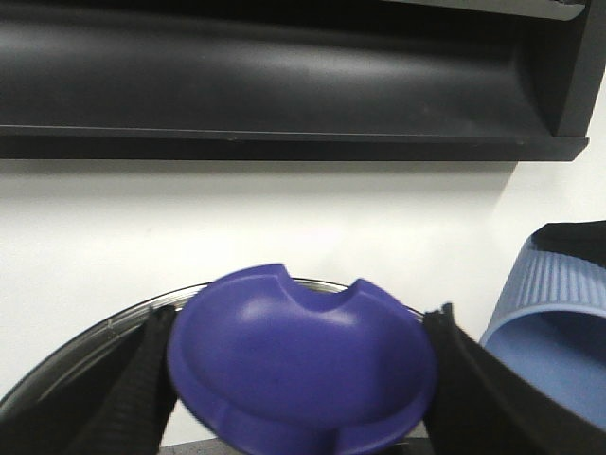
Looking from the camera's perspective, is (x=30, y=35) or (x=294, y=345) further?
(x=30, y=35)

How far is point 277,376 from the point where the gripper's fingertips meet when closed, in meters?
0.015

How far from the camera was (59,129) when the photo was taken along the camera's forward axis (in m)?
0.298

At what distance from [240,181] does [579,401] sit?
0.288 m

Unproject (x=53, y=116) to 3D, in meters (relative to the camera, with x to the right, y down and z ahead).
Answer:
(-0.162, -0.060, 0.305)

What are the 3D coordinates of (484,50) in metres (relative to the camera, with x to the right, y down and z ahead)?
(0.160, -0.139, 0.415)

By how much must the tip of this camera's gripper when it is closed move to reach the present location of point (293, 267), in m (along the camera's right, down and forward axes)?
(-0.010, 0.024, 0.332)

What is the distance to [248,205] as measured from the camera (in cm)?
41.9

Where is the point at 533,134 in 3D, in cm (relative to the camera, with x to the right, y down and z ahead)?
(20.2, -6.5, 41.3)

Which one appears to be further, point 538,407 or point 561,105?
point 561,105

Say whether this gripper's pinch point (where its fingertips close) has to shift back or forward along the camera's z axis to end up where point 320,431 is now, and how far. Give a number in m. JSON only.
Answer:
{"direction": "back", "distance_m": 0.028}

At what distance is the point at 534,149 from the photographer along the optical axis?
0.412 m

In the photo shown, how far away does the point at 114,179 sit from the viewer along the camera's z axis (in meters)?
0.379

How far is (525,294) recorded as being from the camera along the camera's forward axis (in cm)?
21.9

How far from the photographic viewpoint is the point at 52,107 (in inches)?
12.08

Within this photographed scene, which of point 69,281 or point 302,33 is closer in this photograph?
point 302,33

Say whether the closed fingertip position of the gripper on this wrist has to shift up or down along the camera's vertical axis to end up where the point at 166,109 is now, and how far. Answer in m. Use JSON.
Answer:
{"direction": "up", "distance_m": 0.102}

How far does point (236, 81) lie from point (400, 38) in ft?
0.476

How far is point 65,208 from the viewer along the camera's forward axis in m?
0.374

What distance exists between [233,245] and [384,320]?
0.325 meters

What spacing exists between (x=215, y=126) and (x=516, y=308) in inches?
8.91

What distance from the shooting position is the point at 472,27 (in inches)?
15.98

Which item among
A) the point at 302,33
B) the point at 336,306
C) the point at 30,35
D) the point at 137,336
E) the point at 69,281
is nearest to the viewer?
the point at 137,336

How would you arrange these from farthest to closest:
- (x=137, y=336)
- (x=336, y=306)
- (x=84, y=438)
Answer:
(x=336, y=306)
(x=137, y=336)
(x=84, y=438)

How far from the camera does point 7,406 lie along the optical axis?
0.473 ft

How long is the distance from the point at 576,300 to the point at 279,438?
16.2 cm

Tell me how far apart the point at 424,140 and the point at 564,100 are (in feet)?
0.434
